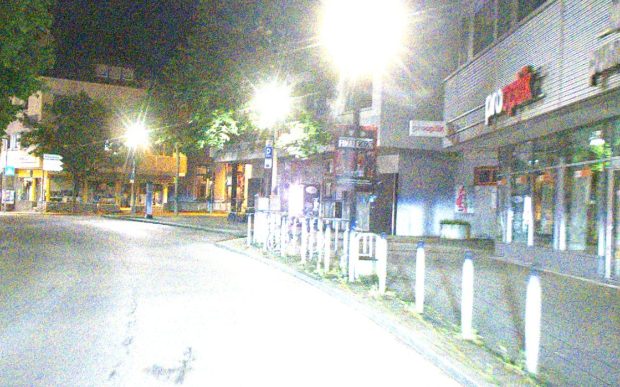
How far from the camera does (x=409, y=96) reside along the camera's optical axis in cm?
3470

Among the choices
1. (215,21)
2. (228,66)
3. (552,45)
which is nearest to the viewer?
(552,45)

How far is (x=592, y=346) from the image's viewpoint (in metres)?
9.29

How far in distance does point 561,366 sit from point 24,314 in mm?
6761

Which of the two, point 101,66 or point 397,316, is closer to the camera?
point 397,316

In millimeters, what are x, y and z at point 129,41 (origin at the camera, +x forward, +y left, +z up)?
(74104, 15059, 12134)

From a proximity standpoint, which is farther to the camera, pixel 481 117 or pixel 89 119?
pixel 89 119

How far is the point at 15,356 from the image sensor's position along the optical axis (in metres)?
8.49

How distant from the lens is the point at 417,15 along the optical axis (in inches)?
1372

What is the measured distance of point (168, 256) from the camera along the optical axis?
22.1 metres

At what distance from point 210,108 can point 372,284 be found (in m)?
21.3

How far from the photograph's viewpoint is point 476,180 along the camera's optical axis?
34.7 metres

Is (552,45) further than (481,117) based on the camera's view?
No

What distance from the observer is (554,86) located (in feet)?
52.7

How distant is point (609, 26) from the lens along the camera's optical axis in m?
13.6

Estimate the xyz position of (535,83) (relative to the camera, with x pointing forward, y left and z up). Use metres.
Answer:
(16.68, -4.16, 1.93)

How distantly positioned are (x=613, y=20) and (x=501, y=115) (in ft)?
23.0

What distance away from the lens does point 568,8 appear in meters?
15.5

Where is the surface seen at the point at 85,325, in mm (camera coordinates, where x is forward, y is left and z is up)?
(10580, 2676, -1504)

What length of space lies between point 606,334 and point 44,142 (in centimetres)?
5681

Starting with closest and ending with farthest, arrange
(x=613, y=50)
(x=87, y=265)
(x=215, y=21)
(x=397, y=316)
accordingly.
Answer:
(x=397, y=316)
(x=613, y=50)
(x=87, y=265)
(x=215, y=21)

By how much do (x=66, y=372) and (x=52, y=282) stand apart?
7953 millimetres

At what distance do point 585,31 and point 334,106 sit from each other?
77.9ft
